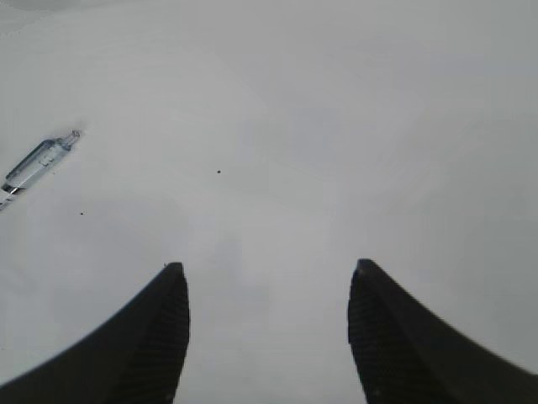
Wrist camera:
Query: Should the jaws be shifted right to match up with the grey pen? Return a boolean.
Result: False
